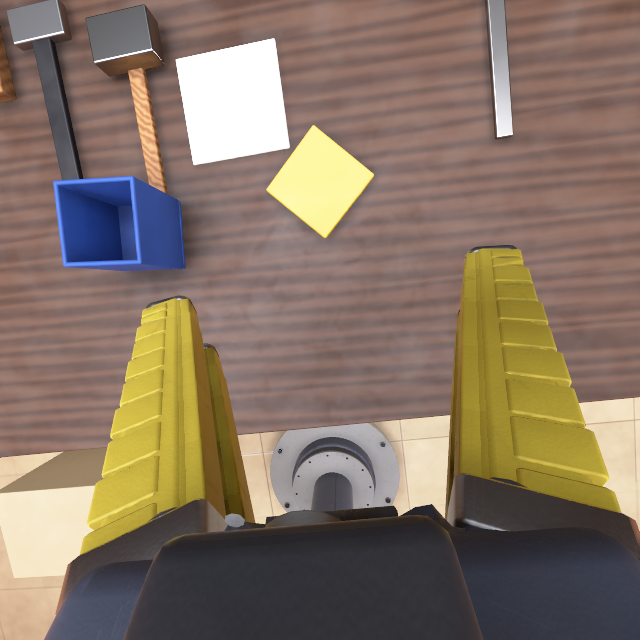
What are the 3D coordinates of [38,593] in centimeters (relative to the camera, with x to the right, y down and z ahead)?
(-139.3, 135.3, 147.7)

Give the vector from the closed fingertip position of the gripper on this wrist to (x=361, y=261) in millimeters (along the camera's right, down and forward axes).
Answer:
(38, -54, 156)

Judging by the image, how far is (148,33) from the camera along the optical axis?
0.272 m

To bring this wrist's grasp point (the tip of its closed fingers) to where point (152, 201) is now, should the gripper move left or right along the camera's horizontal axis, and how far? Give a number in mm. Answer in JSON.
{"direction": "left", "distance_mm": 151}

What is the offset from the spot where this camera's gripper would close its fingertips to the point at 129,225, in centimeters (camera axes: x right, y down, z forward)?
(-20.3, -9.4, 16.5)

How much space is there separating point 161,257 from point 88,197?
0.087 meters

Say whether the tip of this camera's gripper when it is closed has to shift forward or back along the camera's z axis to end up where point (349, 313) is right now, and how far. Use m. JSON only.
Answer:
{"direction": "forward", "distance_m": 0.162}

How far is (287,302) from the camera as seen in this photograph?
31.3cm

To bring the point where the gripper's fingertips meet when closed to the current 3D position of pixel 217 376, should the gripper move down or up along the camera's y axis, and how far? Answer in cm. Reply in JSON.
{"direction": "down", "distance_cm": 3.0}

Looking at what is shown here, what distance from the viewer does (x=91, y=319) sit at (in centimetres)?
33.1

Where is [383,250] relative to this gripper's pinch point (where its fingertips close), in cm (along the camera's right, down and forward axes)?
(6.0, -6.5, 15.3)

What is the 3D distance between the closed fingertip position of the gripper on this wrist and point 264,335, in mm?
184

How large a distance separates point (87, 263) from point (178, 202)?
0.104m

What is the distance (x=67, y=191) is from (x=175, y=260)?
97 millimetres

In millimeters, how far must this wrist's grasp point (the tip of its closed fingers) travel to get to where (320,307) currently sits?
164

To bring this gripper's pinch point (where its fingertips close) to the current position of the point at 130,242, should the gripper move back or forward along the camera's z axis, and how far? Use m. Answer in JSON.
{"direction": "forward", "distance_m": 0.167}

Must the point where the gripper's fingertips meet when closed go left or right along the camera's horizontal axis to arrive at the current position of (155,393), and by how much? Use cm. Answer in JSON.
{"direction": "left", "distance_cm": 5.2}

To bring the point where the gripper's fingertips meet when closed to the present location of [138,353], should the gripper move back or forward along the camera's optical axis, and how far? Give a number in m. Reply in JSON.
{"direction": "back", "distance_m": 0.042}

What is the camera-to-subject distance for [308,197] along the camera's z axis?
0.957ft

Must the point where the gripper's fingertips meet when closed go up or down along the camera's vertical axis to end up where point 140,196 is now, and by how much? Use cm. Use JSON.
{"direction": "up", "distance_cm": 9.7}
